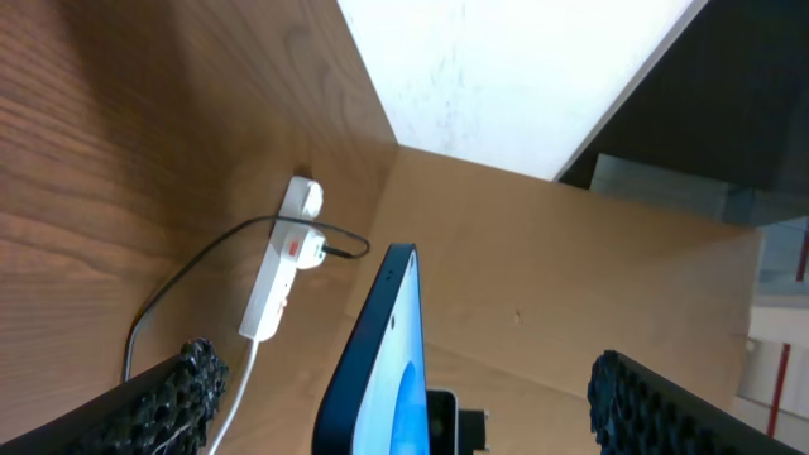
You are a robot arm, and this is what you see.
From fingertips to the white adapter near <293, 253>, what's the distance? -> ~40.5 cm.
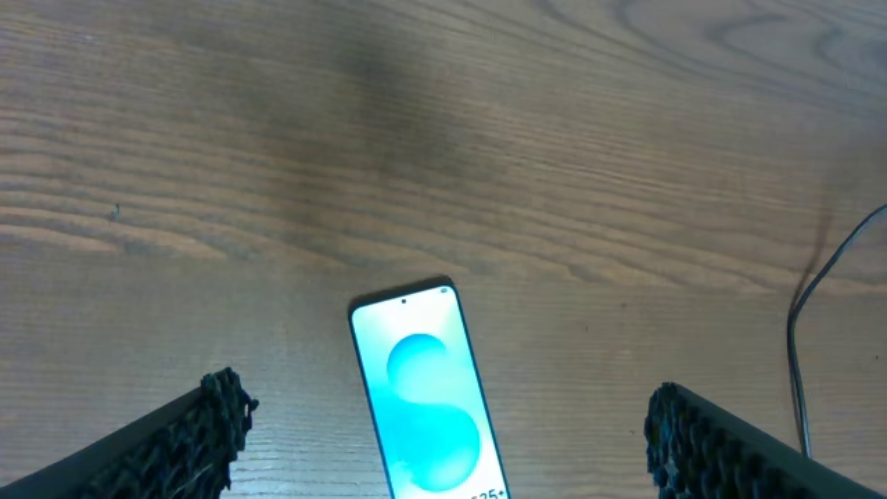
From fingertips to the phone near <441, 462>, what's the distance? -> ~22.0 cm.
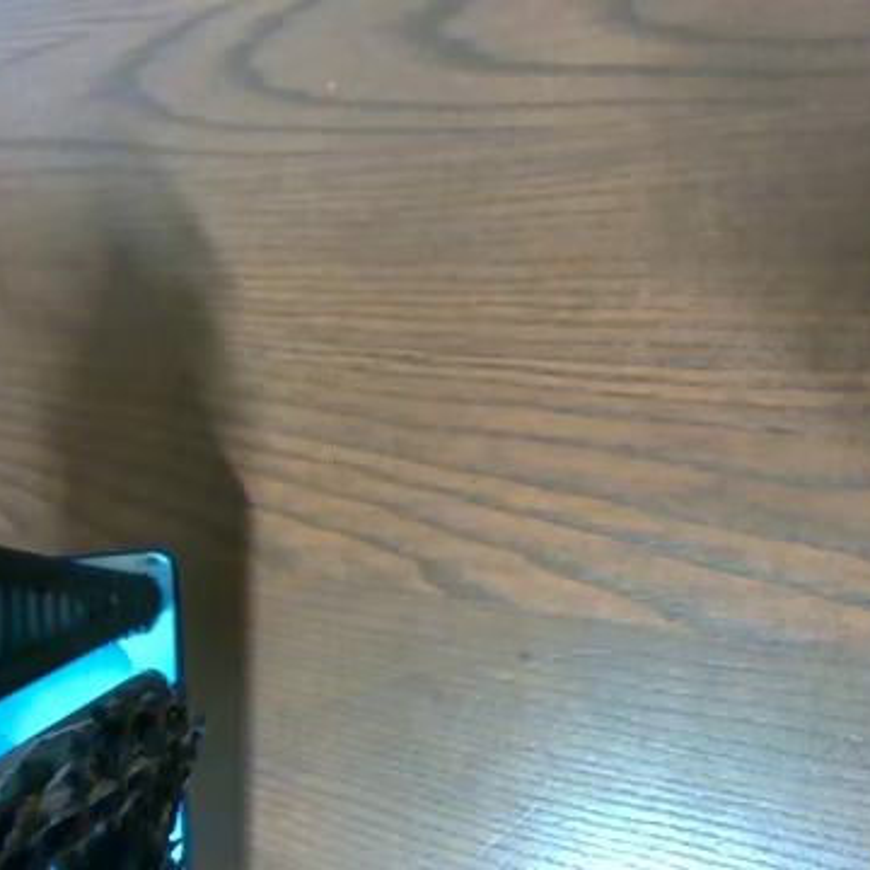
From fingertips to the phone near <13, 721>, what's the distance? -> ~28.7 cm.
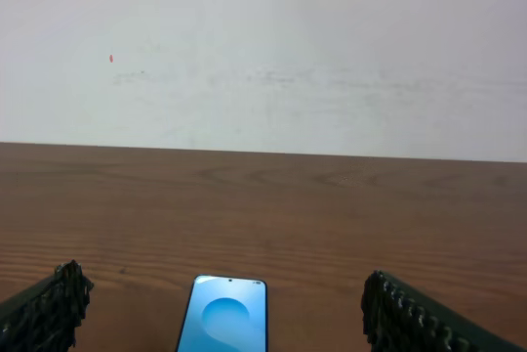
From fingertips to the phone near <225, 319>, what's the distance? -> ~20.8 cm.
